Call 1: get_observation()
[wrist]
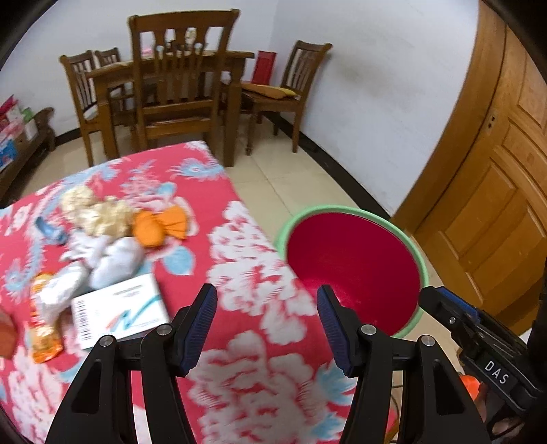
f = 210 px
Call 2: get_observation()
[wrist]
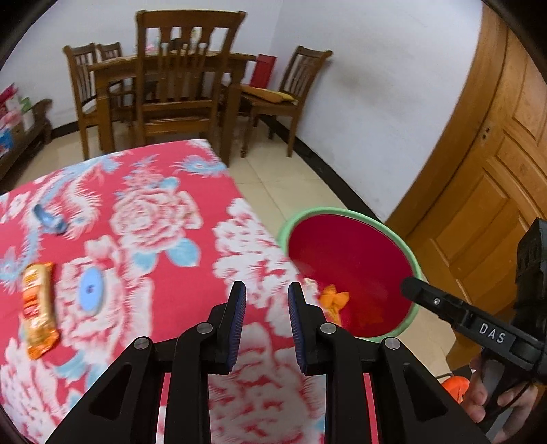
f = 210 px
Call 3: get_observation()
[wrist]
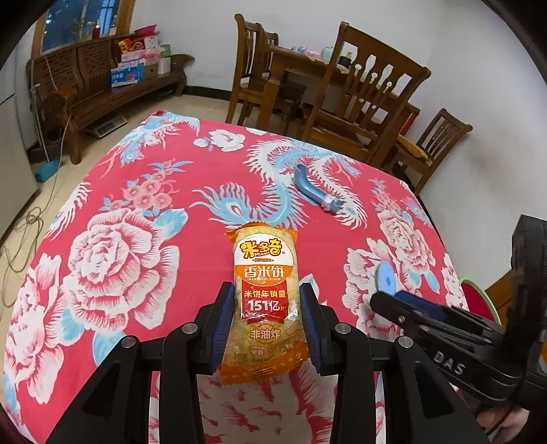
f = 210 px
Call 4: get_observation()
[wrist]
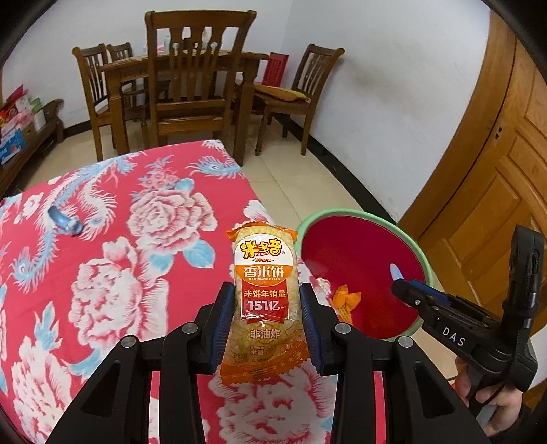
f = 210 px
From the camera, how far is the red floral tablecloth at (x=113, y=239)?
20.2 cm.

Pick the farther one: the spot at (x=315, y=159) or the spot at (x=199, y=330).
The spot at (x=315, y=159).

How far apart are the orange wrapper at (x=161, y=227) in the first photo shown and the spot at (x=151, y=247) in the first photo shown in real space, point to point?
2.6 cm.

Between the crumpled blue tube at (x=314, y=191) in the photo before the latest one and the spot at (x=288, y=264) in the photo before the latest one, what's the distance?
14.9 cm.

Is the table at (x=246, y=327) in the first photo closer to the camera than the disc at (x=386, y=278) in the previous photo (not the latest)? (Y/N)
Y.

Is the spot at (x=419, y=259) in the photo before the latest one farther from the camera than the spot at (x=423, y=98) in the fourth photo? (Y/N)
N.

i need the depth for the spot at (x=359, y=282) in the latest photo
46.0 cm.

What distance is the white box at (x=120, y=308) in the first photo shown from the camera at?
13.6 cm.

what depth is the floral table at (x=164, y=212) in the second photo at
23.7 cm.

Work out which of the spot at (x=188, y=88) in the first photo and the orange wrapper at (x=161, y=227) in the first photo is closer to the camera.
The orange wrapper at (x=161, y=227) in the first photo.

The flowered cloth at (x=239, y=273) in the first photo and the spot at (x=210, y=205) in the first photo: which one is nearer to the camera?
The flowered cloth at (x=239, y=273) in the first photo.

